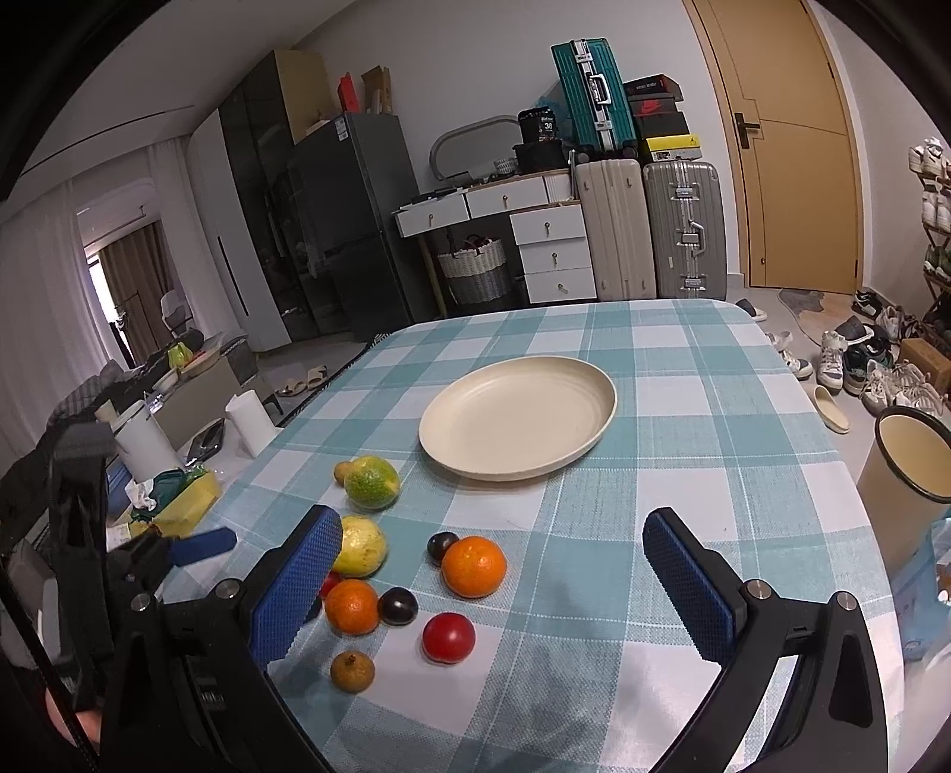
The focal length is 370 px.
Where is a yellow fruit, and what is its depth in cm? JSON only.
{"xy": [362, 544], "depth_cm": 26.6}
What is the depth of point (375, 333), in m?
2.56
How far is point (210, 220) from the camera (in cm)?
245.6
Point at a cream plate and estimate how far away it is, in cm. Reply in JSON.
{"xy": [516, 416], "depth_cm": 43.3}
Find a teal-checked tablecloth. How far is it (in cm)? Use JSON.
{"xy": [683, 427], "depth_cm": 35.7}
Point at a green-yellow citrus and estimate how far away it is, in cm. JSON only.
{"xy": [373, 483], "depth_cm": 33.4}
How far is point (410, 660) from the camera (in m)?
0.21
